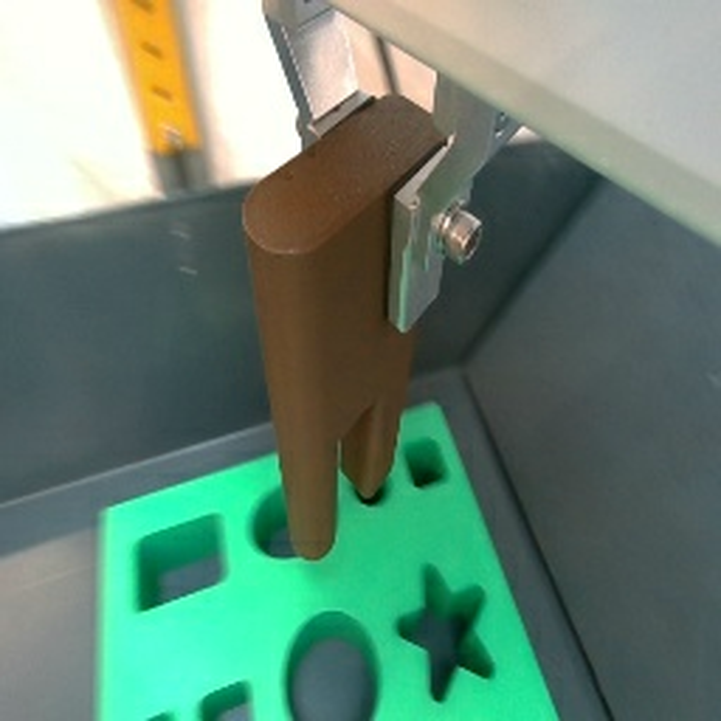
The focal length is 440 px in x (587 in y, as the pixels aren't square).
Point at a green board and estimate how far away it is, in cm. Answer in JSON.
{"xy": [170, 651], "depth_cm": 24.2}
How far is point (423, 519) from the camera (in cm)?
28.5
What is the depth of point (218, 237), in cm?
28.5
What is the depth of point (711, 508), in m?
0.259
